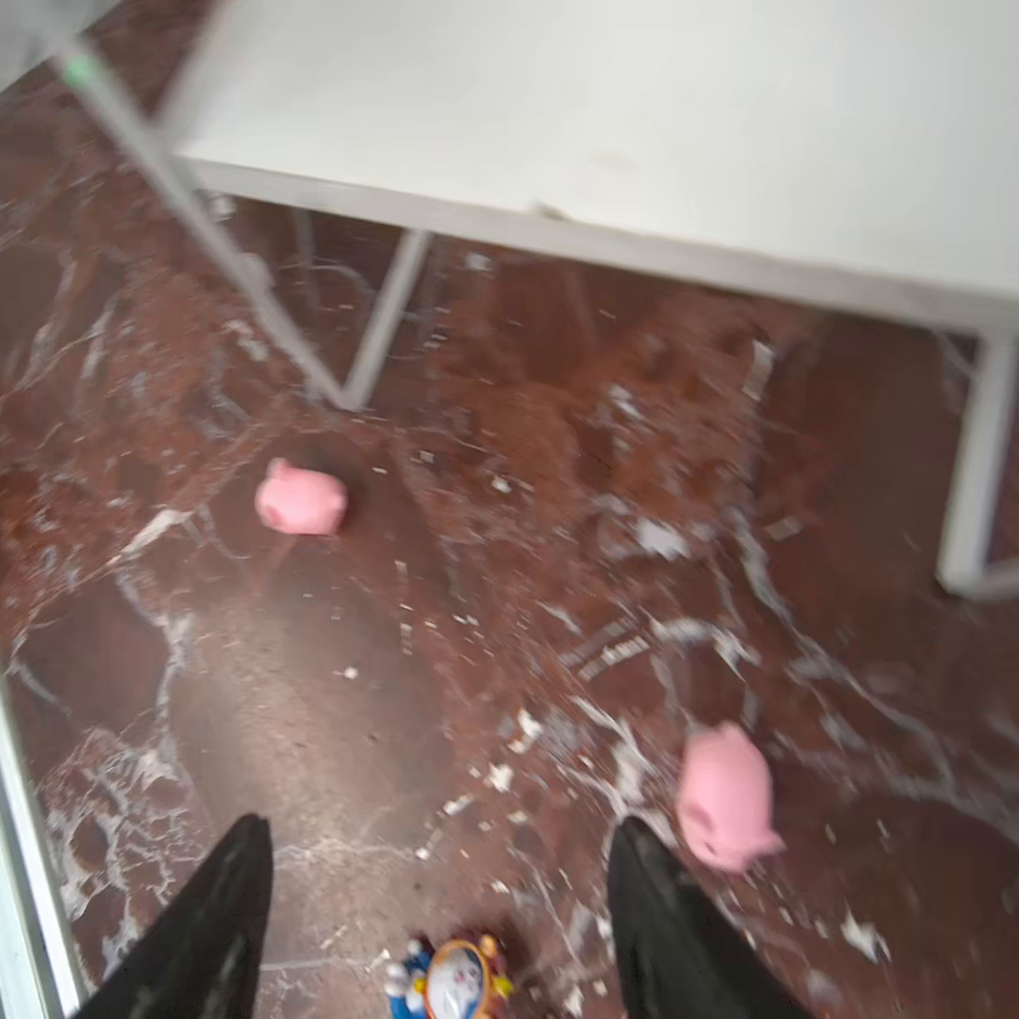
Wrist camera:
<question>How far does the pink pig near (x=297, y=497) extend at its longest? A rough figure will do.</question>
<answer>2 inches</answer>
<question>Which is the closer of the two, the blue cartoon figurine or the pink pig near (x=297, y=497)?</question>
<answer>the blue cartoon figurine</answer>
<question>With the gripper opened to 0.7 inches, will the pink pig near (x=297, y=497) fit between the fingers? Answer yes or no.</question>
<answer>no</answer>
